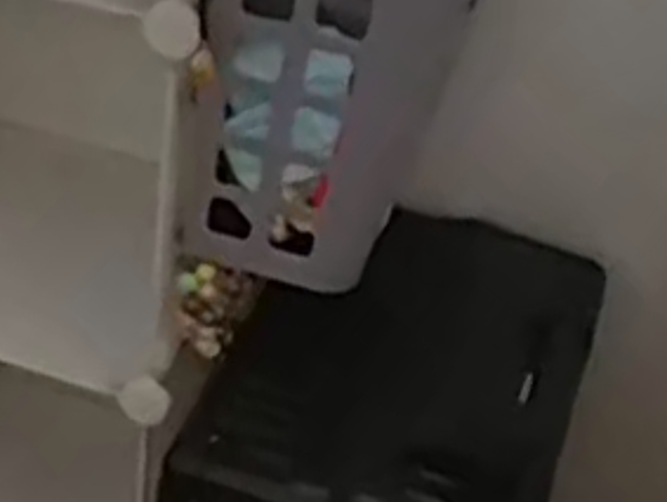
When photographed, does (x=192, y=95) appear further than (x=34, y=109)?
No

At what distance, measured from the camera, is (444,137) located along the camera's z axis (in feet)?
4.157

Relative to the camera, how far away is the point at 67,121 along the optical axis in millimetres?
1314

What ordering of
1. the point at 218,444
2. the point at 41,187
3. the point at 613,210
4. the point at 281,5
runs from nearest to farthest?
the point at 281,5
the point at 218,444
the point at 613,210
the point at 41,187

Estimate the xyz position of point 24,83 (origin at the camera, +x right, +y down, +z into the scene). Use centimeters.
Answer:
(-27.4, -14.8, 129.8)

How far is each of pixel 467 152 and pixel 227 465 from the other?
0.389 meters

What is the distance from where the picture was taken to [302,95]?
970 mm

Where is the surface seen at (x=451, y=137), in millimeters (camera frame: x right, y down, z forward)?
(100, -96, 1266)

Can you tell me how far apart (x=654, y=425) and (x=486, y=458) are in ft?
1.364

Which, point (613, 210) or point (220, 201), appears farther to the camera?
point (613, 210)

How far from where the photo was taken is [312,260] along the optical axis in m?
1.054

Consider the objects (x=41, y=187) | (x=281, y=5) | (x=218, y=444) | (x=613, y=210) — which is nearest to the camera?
(x=281, y=5)

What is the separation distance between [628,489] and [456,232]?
334mm

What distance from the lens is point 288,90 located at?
3.192 ft

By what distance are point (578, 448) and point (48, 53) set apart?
26.03 inches

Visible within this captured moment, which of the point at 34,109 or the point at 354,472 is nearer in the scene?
the point at 354,472

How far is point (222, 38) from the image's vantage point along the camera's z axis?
95.6cm

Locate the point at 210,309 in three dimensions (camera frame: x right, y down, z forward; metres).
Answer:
(-0.092, 0.044, 1.109)

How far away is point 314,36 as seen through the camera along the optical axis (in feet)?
3.111

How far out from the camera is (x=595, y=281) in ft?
4.269

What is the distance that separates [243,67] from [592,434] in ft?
2.179

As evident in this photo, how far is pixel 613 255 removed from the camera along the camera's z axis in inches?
49.83

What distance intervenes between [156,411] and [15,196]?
1.249 ft
